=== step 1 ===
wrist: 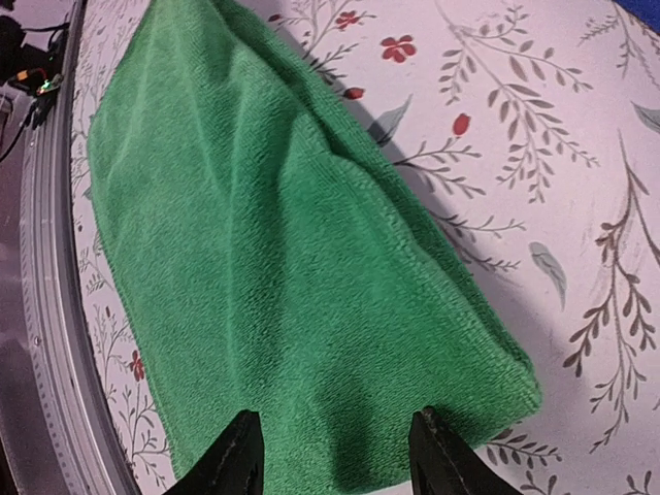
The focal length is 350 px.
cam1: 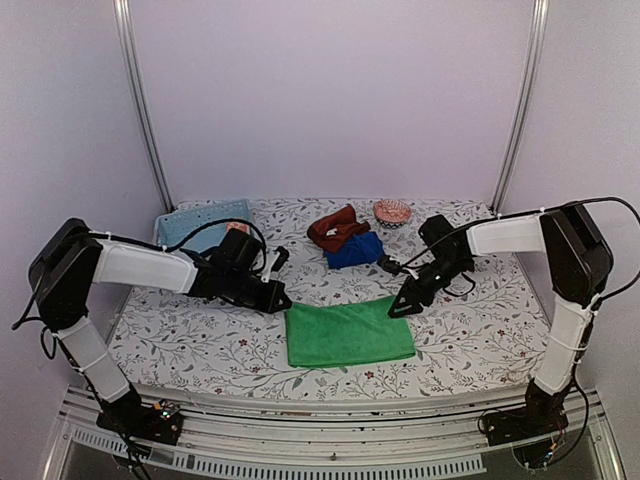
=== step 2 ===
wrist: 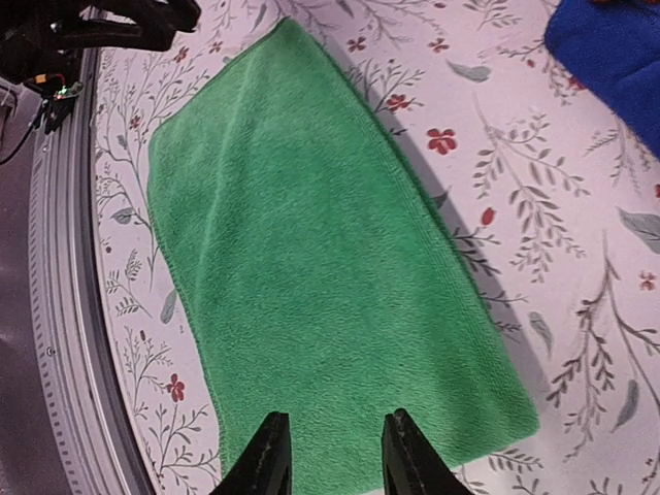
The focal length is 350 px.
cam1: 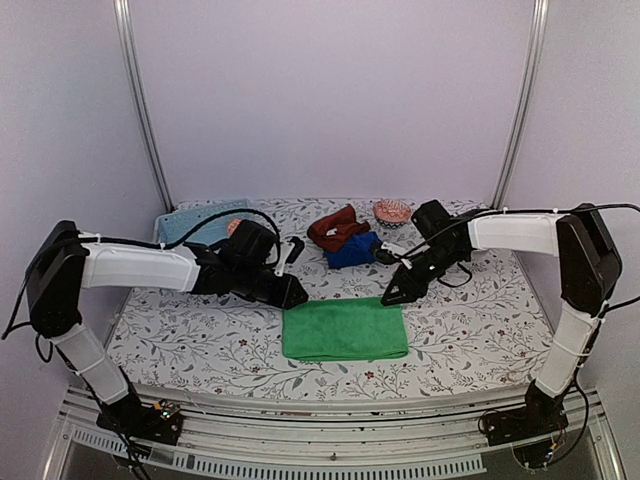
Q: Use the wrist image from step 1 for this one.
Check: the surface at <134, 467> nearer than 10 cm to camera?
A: no
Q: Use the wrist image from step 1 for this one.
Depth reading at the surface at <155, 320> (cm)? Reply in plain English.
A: Approximately 16.2 cm.
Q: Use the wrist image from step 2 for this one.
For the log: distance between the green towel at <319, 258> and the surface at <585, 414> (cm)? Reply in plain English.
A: approx 15.5 cm
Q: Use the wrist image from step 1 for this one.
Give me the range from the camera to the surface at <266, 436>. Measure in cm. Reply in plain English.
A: It's roughly 12.4 cm from the lens.
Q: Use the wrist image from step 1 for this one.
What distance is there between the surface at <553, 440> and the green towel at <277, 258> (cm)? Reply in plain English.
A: Straight line: 12.3 cm.
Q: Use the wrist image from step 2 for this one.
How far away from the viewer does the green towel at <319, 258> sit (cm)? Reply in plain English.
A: The green towel at <319, 258> sits about 17.2 cm away.
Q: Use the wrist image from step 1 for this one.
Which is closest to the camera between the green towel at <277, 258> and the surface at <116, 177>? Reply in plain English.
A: The green towel at <277, 258> sits closer.
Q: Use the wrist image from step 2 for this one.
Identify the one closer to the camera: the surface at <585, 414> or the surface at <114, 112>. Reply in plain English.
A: The surface at <585, 414> is the nearer one.
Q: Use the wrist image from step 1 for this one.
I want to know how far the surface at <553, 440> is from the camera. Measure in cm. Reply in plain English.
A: Around 9.3 cm.
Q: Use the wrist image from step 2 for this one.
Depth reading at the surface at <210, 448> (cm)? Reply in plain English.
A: 19.2 cm, roughly.
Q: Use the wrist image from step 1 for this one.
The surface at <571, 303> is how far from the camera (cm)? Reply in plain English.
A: Its depth is about 9.8 cm.
